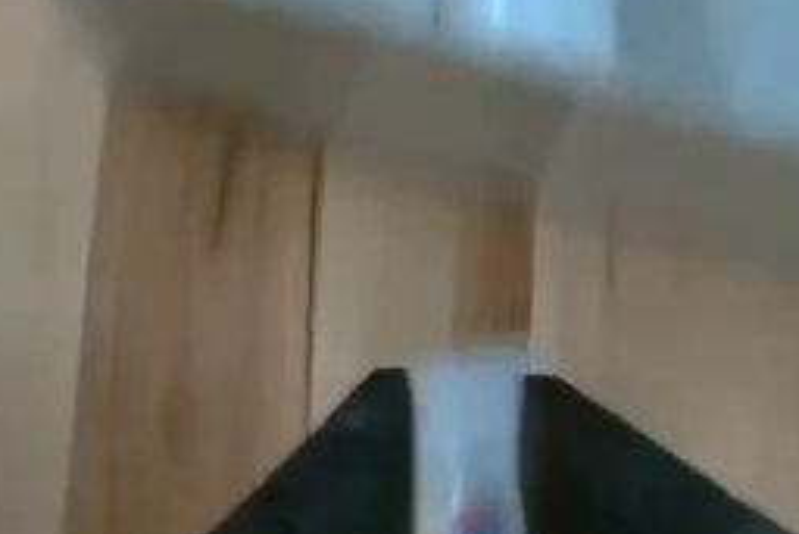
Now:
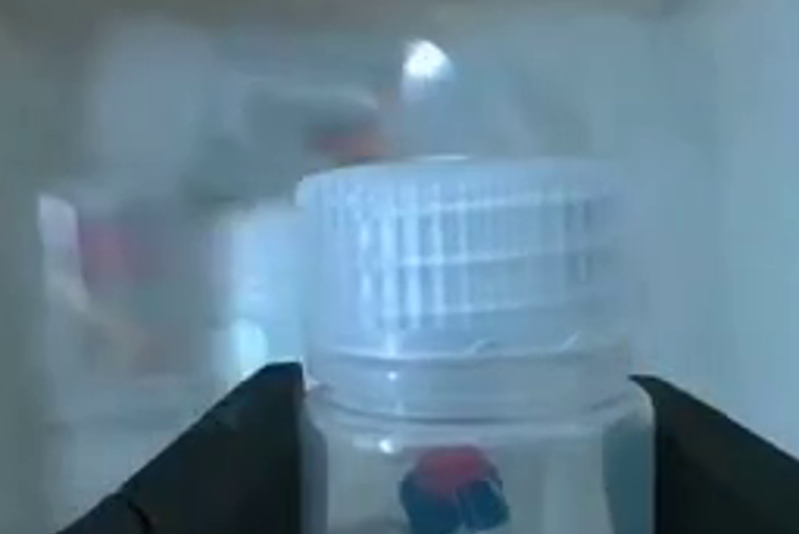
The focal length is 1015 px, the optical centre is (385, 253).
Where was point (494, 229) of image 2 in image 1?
moved
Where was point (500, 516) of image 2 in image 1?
moved
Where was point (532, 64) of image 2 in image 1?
out of view
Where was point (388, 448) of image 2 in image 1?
moved
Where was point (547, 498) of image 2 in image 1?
moved
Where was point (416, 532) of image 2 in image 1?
moved
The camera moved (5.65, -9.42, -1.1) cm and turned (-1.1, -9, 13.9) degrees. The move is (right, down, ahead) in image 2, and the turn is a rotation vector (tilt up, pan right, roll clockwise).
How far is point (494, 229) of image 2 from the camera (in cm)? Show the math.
In image 1: it moved, so can't triangulate
Depth by eye ≈ 8.3 cm
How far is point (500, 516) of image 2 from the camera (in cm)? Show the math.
In image 1: it moved, so can't triangulate
Depth by eye ≈ 8.2 cm
